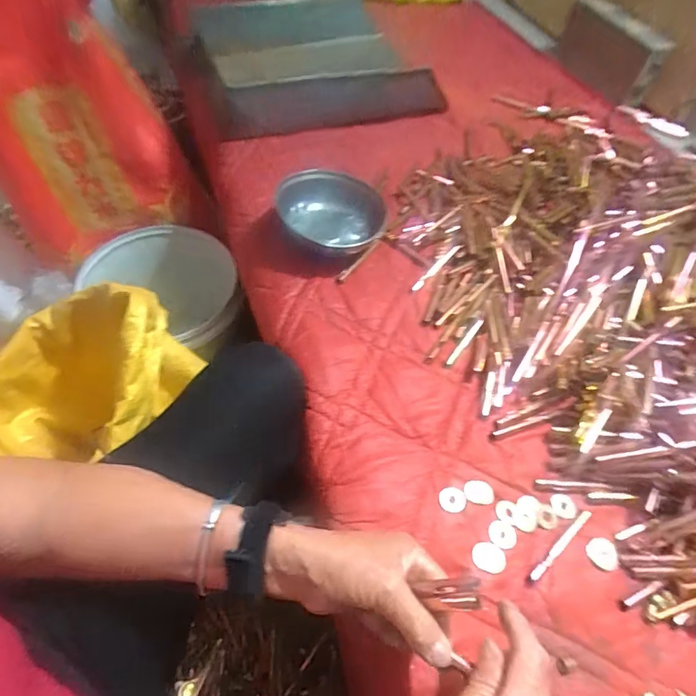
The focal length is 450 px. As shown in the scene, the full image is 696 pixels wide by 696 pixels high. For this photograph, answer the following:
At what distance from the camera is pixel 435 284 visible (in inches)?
22.24

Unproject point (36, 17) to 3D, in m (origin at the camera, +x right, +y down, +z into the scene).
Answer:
(-0.416, -0.441, 0.594)

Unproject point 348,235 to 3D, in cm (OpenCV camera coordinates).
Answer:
(0.0, -15.5, 61.4)

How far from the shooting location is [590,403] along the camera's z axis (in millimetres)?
457

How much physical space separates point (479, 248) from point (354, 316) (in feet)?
0.628

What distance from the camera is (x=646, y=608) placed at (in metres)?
0.379

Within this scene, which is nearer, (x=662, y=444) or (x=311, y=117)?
(x=662, y=444)

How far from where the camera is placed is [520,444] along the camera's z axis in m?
0.457

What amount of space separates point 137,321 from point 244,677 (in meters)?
0.484

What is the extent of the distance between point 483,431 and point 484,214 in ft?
1.028

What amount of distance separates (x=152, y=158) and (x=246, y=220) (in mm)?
343

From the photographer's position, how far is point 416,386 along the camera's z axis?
490mm

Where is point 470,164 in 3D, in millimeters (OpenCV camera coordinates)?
(198, -297, 724)

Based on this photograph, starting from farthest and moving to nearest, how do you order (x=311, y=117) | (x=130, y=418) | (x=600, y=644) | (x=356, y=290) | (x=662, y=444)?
1. (x=311, y=117)
2. (x=356, y=290)
3. (x=130, y=418)
4. (x=662, y=444)
5. (x=600, y=644)

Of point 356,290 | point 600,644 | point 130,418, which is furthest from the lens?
point 356,290

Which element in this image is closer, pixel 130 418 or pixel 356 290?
pixel 130 418

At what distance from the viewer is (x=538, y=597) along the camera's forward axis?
376 millimetres

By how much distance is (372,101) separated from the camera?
2.472 feet

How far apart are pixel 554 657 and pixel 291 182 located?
1.973 feet

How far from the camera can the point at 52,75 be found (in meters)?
0.673

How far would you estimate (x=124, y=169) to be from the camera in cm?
83.7

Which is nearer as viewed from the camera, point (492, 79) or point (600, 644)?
point (600, 644)

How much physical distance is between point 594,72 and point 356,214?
0.628 metres
